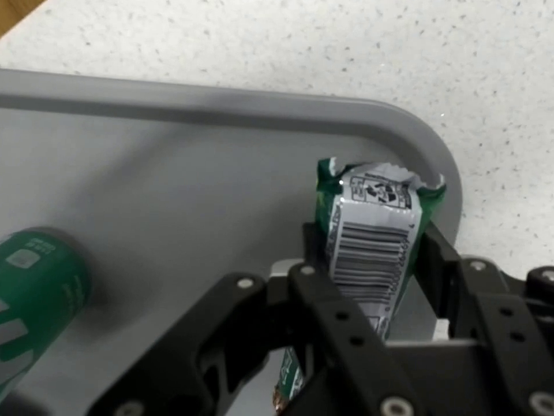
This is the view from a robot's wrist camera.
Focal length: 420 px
Which is more close to camera, the green can seen at 6,318 or the snack bar seen at 374,249? Answer: snack bar
Which is more close to camera, the tray seen at 178,168 or the spot at pixel 36,339? Answer: spot at pixel 36,339
Which is more close to camera, the spot at pixel 42,34 or the spot at pixel 176,297? Answer: spot at pixel 42,34
Which is more close to camera, the spot at pixel 444,101 or the spot at pixel 465,276? Answer: spot at pixel 465,276
